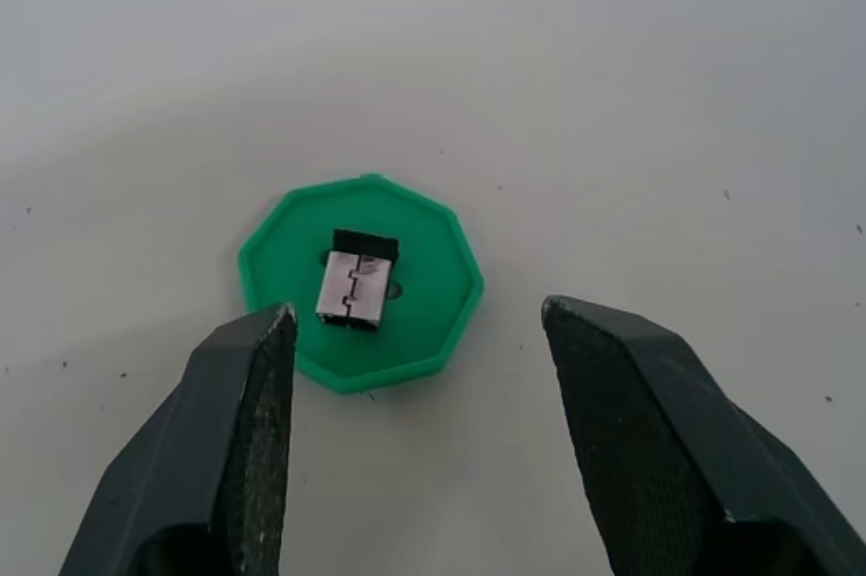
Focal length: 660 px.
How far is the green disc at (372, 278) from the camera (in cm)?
13.6
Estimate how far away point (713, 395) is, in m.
0.067
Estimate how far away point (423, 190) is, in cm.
14.9
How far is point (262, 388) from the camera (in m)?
0.076
